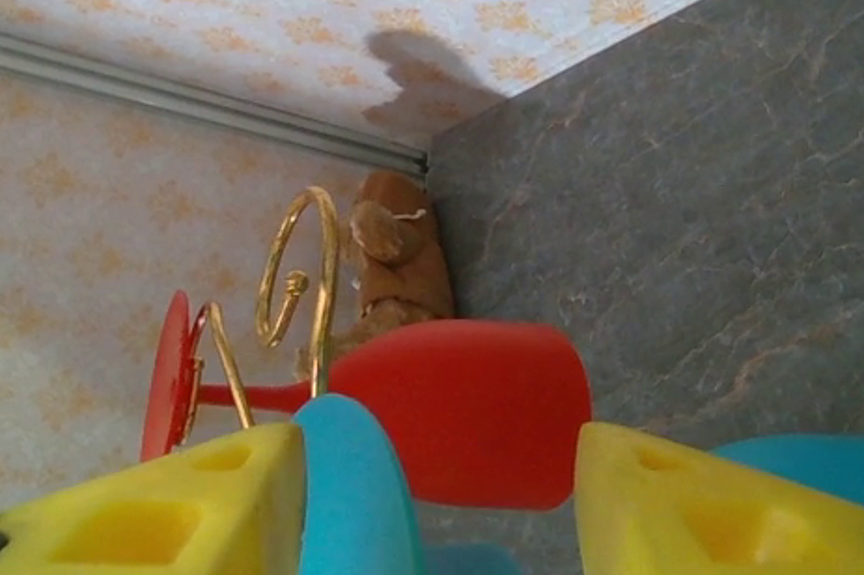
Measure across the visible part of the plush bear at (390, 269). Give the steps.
Actual size: about 9.8 cm
Opposite edges: (354, 265), (448, 277)
Size in pixels = sqrt((448 - 354)^2 + (277 - 265)^2) = 95 px
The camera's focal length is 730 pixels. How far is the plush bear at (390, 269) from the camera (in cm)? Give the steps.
Distance from the camera = focal length * actual size / size in pixels = 730 * 9.8 / 95 = 75.3 cm
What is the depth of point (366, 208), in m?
0.708
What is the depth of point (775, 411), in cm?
42.6
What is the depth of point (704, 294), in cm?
49.0
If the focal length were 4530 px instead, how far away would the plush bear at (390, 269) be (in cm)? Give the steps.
Distance from the camera = focal length * actual size / size in pixels = 4530 * 9.8 / 95 = 467.3 cm
